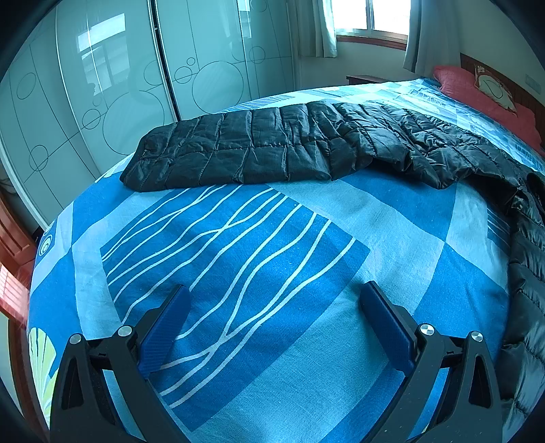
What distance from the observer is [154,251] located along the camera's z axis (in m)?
0.13

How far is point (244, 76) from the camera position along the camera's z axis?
1.58 metres

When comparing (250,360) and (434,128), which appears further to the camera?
(434,128)

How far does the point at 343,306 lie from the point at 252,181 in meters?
0.12

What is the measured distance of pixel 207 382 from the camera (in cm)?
7.5

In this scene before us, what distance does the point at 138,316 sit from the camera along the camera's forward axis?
9.7cm

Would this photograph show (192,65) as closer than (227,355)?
No

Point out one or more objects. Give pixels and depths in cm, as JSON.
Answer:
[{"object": "black quilted puffer jacket", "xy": [273, 143], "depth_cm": 19.0}, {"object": "blue patterned bed", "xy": [238, 272], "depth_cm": 11.4}]

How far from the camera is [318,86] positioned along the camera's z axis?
6.004 feet

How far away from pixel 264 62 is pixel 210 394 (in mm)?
2309

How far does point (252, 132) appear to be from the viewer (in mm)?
208

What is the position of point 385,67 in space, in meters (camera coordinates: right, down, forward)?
(0.932, -1.346, 1.192)

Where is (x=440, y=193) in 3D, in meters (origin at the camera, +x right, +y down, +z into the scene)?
(0.145, -0.030, 0.140)

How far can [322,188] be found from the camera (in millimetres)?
153

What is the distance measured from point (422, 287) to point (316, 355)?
0.07 m

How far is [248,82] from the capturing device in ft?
5.39

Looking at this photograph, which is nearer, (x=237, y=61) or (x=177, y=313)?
(x=177, y=313)

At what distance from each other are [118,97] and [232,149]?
1.61 metres
